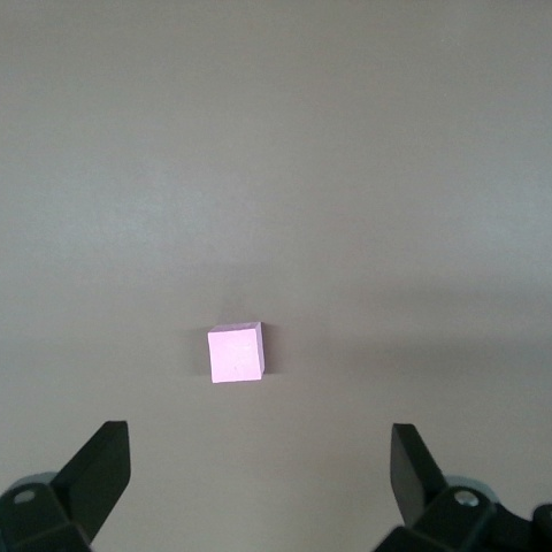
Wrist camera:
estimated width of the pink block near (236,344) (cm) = 6.3
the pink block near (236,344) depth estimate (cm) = 53.5
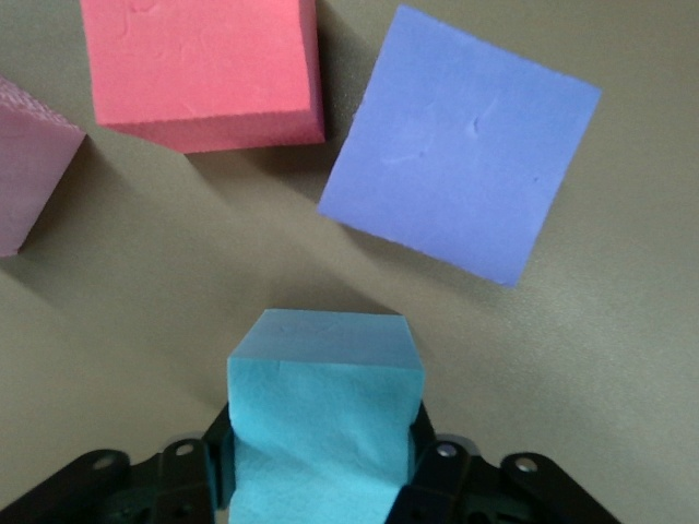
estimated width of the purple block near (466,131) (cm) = 5.8
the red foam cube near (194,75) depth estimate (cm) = 11.4
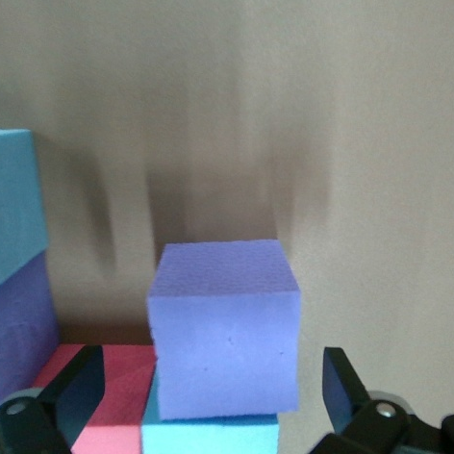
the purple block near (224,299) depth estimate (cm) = 13.8
